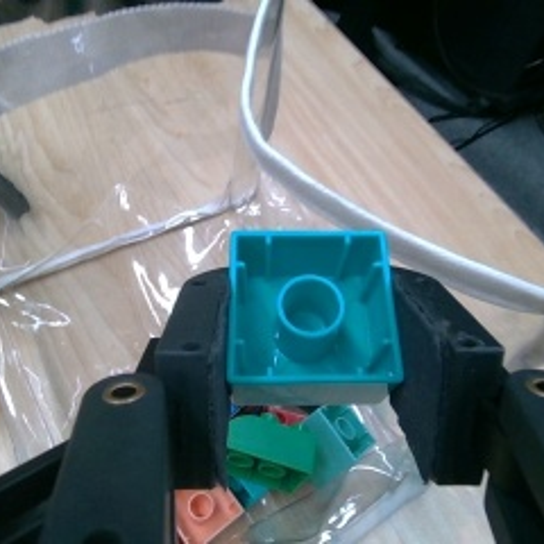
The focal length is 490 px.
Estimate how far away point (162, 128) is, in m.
0.43
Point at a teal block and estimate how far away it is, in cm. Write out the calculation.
Position in the image: (311, 318)
Edges: (315, 232), (315, 404)
Size in the image = 404 − 232 = 172 px
Actual size ≈ 3.6 cm
Distance = focal length × actual size / size in the image = 490 × 3.6 / 172 = 10.3 cm
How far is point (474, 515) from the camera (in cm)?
28.6
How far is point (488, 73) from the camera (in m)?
1.53
